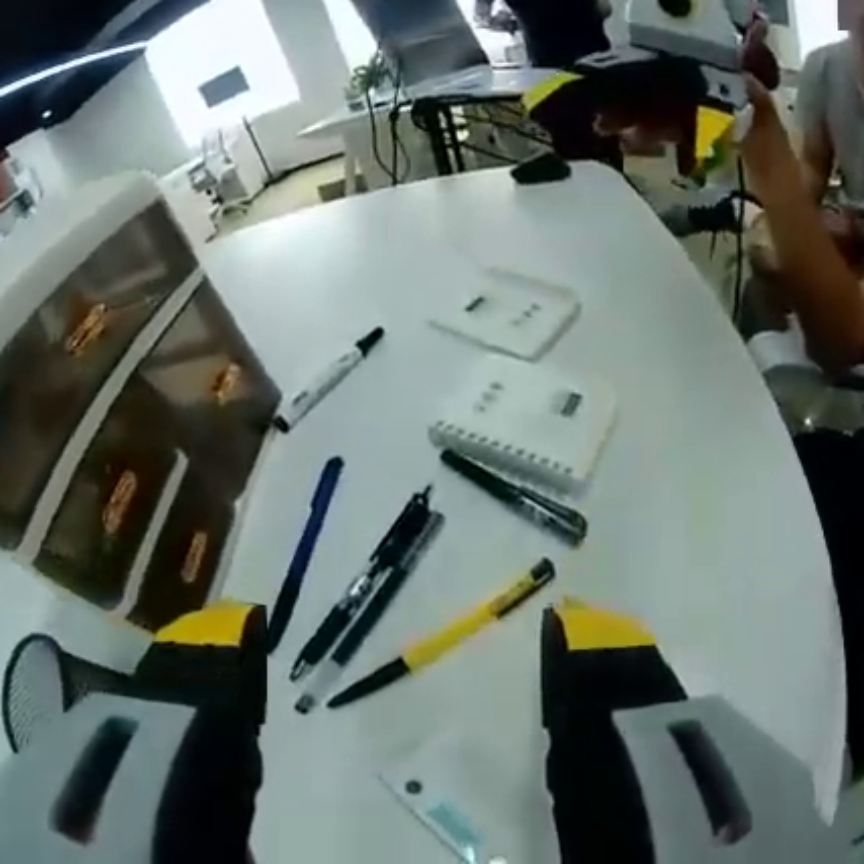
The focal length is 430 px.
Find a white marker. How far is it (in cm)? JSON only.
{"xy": [290, 413], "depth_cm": 33.2}
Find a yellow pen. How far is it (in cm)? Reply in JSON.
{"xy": [434, 646], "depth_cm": 19.6}
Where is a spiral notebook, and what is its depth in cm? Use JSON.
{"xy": [533, 419], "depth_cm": 26.2}
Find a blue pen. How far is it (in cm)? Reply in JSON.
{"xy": [282, 612], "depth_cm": 22.7}
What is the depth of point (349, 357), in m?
0.359
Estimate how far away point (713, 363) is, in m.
0.257
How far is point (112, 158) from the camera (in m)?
3.566
